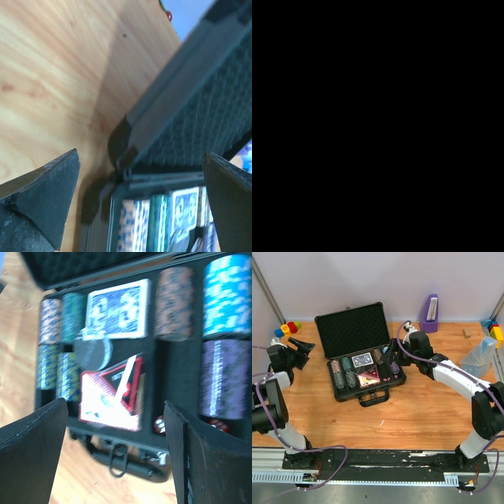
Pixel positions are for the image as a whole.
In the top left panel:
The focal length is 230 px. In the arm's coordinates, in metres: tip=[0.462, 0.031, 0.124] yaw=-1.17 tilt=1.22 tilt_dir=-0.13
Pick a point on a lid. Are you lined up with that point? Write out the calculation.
Lid: at (215, 105)
Where the gripper would land, going straight down: (43, 148)
Offset right in the picture ≈ 0.163 m
Offset up in the picture ≈ 0.056 m
Picture right, in the arm's axes = (cos(yaw), sin(yaw)) = (cos(-1.17), sin(-1.17)) = (0.390, -0.921)
Picture up, in the arm's axes = (-sin(yaw), cos(yaw)) = (0.921, 0.390)
Move = offset right * picture right + offset up * picture up = 0.163 * (0.390, -0.921) + 0.056 * (0.921, 0.390) = (0.115, -0.128) m
Target = tip + move = (0.462, 0.031) + (0.115, -0.128) = (0.577, -0.097) m
Distance to move = sqrt(0.115^2 + (-0.128)^2) = 0.172 m
Lined up (within 0.02 m)? 0.172 >= 0.02, so no
